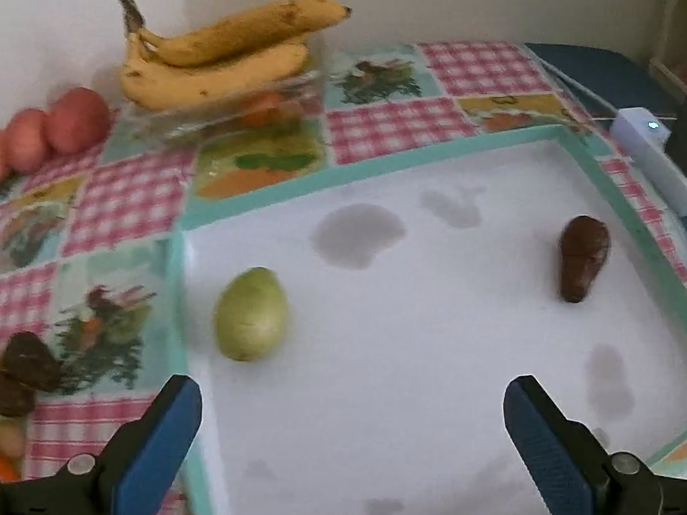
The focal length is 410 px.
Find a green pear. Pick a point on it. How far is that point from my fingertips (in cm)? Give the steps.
Where the fingertips would meet: at (353, 380), depth: about 12.9 cm
Green pear: at (251, 315), depth: about 19.9 cm
Forward = object depth - fingertip depth = 19.9 - 12.9 = 7.0 cm
Right of the fingertips: about -5.0 cm
Down from the fingertips: about -1.3 cm
Total distance = sqrt(forward^2 + right^2 + down^2) = sqrt(7.0^2 + (-5.0)^2 + (-1.3)^2) = 8.7 cm
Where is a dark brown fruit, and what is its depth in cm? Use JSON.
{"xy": [583, 256], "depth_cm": 21.1}
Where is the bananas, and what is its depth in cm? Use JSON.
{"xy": [227, 53], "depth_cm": 31.8}
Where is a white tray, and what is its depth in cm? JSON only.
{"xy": [644, 243], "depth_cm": 21.9}
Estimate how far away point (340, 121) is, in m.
0.35
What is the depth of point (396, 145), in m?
0.31
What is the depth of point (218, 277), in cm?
25.5
